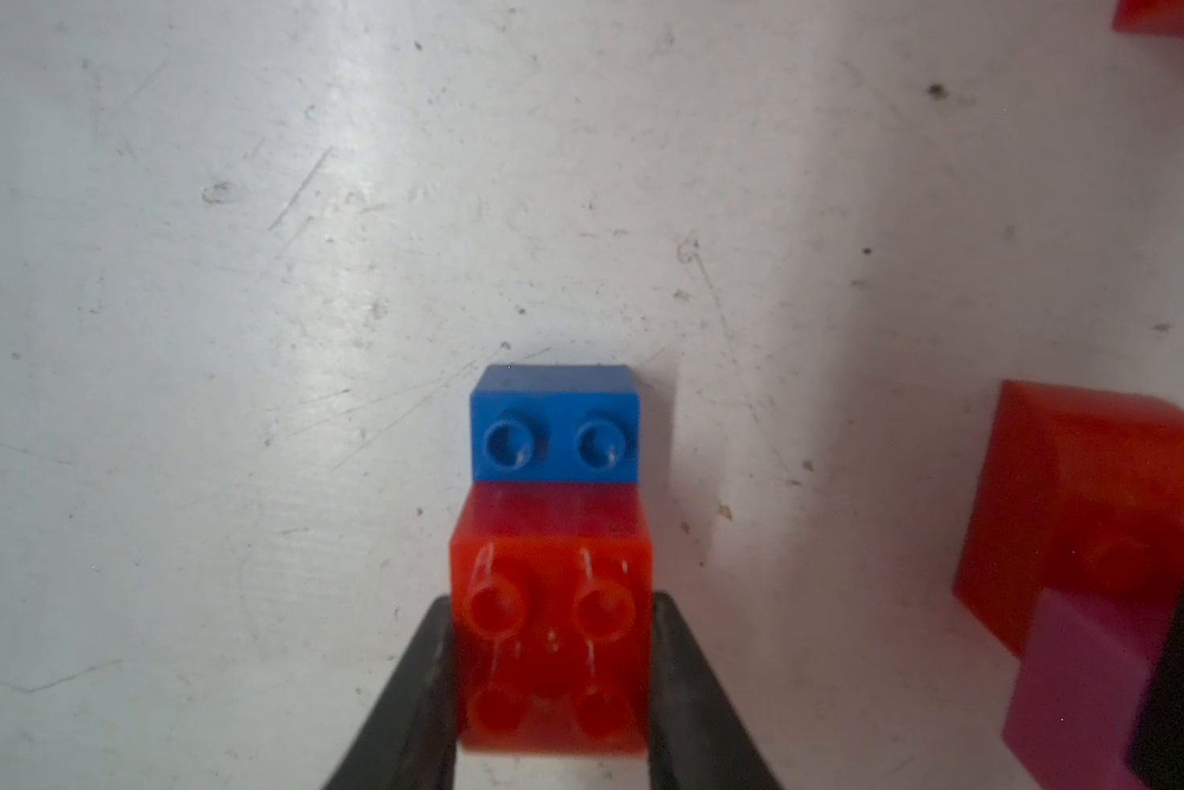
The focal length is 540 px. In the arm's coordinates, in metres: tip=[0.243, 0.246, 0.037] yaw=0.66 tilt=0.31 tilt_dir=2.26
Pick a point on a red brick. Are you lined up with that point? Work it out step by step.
Red brick: pixel (551, 637)
Going straight down, the gripper lands at: (562, 624)
Error right in the picture ≈ -0.002 m
Error up in the picture ≈ 0.005 m (as if seen from straight overhead; perspective puts the point's pixel below the landing spot)
Picture right, in the arm's axes = (cos(yaw), sin(yaw)) = (cos(0.66), sin(0.66)) = (0.790, 0.613)
Picture up, in the arm's axes = (-sin(yaw), cos(yaw)) = (-0.613, 0.790)
Move = error right × picture right + error up × picture up = -0.002 × (0.790, 0.613) + 0.005 × (-0.613, 0.790) = (-0.005, 0.003) m
Goal = tip + move = (0.243, 0.246) + (-0.005, 0.003) = (0.238, 0.249) m
Distance to move = √((-0.005)² + 0.003²) = 0.006 m
Lined up (within 0.02 m)? 0.006 < 0.02, so yes
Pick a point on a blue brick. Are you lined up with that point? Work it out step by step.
Blue brick: pixel (556, 429)
Going straight down, the gripper lands at: (562, 624)
Error right in the picture ≈ -0.002 m
Error up in the picture ≈ 0.030 m
Picture right, in the arm's axes = (cos(yaw), sin(yaw)) = (cos(0.66), sin(0.66)) = (0.790, 0.613)
Picture up, in the arm's axes = (-sin(yaw), cos(yaw)) = (-0.613, 0.790)
Move = error right × picture right + error up × picture up = -0.002 × (0.790, 0.613) + 0.030 × (-0.613, 0.790) = (-0.020, 0.022) m
Goal = tip + move = (0.243, 0.246) + (-0.020, 0.022) = (0.223, 0.268) m
Distance to move = √((-0.020)² + 0.022²) = 0.030 m
Lined up (within 0.02 m)? 0.030 ≥ 0.02, so no
